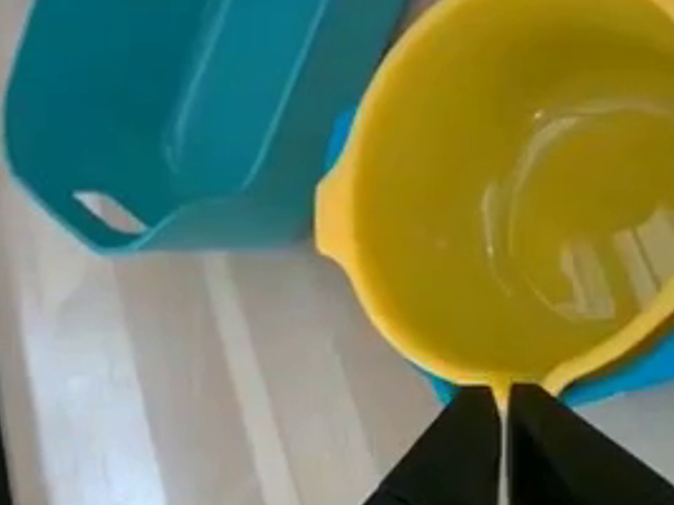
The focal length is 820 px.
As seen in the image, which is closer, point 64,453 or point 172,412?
point 172,412

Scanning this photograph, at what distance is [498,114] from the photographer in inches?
6.91

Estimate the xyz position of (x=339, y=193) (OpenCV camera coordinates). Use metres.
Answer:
(0.001, -0.012, 0.166)

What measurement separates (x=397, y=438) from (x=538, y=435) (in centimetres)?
14.5

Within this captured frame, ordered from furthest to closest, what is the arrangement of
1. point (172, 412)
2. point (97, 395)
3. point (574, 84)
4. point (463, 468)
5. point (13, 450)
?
point (13, 450) → point (97, 395) → point (172, 412) → point (574, 84) → point (463, 468)

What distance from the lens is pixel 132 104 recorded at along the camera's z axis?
0.959 ft

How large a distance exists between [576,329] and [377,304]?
48 millimetres

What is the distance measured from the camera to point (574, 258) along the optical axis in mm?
182

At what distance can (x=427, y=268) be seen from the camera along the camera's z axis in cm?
17.1

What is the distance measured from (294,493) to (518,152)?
12.9 centimetres

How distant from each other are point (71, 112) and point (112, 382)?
0.341 ft

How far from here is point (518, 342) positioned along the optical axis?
167 millimetres

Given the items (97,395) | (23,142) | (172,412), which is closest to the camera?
(23,142)

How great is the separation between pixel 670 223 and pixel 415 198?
56 millimetres

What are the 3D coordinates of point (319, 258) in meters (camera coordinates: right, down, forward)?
(-0.005, 0.002, 0.256)

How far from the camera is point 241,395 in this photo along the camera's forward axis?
0.891 feet

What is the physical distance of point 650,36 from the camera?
0.147 m

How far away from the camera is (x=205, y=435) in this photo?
0.920 ft

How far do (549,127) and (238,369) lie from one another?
0.460 feet

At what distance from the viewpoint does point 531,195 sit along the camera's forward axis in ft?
0.606

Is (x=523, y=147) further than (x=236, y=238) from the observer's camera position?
No

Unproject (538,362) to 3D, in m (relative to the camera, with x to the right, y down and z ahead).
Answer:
(0.040, 0.022, 0.158)

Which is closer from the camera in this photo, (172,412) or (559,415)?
(559,415)
